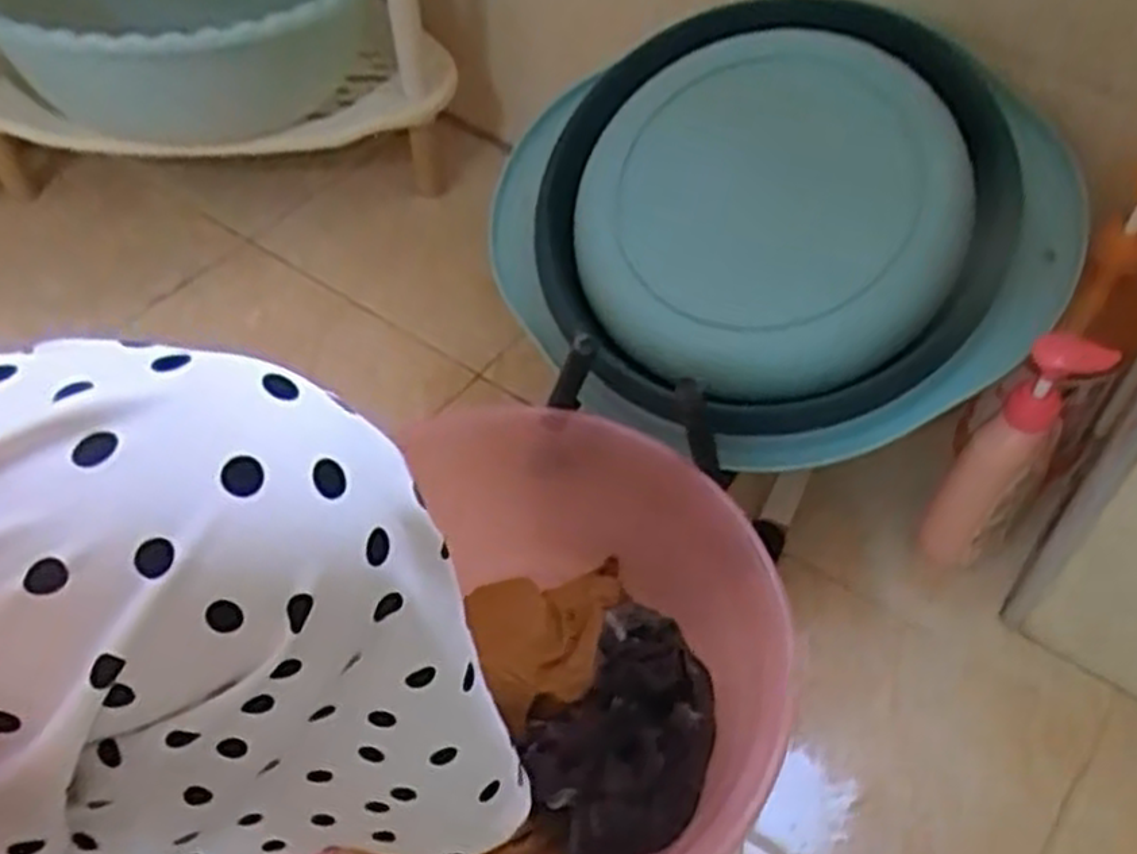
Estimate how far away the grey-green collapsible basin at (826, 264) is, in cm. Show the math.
Opposite edges: (489, 234), (1091, 234)
Actual size ≈ 43.0 cm
Size in the image = 1091 - 489 = 602 px
Focal length ≈ 1000 px
Distance from the camera = focal length × actual size / size in the image = 1000 × 43.0 / 602 = 71.4 cm
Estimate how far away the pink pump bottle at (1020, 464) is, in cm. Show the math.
Opposite edges: (1099, 342), (923, 556)
Actual size ≈ 20.4 cm
Size in the image = √((1099 - 923)² + (556 - 342)²) = 277 px
Distance from the camera = focal length × actual size / size in the image = 1000 × 20.4 / 277 = 73.6 cm
